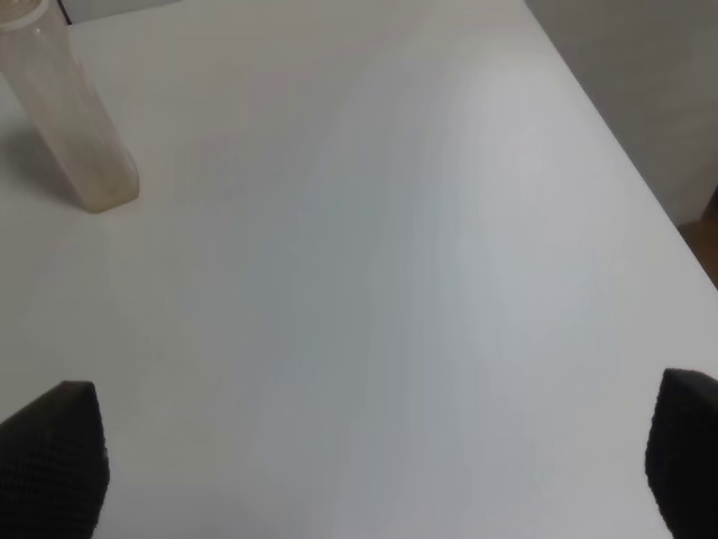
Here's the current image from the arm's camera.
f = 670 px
what's the side-to-side gap from the fingers to the bottle
Options: left: 188mm | right: 188mm
=> left: 188mm
Up or down, and how much, to bring the fingers in line with the bottle in the wrist camera picture?
Options: up: 29mm | down: 29mm
=> up: 29mm
How far away from the viewer does the bottle sit?
Options: 91mm | 403mm | 150mm | 246mm
=> 403mm
